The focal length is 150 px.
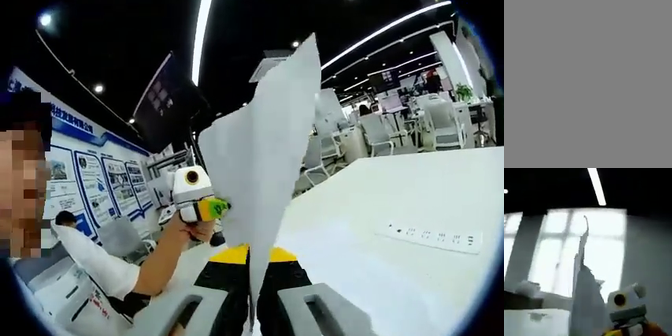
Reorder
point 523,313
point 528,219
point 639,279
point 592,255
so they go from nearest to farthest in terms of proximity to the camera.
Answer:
1. point 523,313
2. point 639,279
3. point 592,255
4. point 528,219

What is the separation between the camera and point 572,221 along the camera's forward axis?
10.063 feet

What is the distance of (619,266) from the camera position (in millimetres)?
2531

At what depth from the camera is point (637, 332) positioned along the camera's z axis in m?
0.208

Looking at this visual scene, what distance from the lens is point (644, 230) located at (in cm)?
260.8

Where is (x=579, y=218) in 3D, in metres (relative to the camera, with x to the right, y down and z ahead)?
(-0.159, -0.687, 3.061)

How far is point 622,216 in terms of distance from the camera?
2848 millimetres

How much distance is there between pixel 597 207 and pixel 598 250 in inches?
36.76

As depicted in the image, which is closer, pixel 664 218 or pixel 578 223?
pixel 664 218

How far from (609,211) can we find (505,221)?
264.0 cm

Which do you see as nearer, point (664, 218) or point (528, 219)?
point (664, 218)

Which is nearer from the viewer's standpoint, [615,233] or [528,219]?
[615,233]

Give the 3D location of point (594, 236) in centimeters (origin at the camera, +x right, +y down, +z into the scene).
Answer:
(13.0, -29.0, 283.7)

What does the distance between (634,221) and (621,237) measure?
0.405 m

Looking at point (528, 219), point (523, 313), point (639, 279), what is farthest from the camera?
point (528, 219)

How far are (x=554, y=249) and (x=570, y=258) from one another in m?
0.401

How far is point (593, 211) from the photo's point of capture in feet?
9.991

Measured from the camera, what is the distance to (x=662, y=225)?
2.548 m

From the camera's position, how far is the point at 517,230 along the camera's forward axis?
3.320 m

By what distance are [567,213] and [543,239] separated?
0.751m

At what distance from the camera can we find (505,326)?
650 millimetres

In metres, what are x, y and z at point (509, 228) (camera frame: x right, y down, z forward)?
(-1.940, -0.641, 3.443)

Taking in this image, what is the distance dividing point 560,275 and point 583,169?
198.7cm
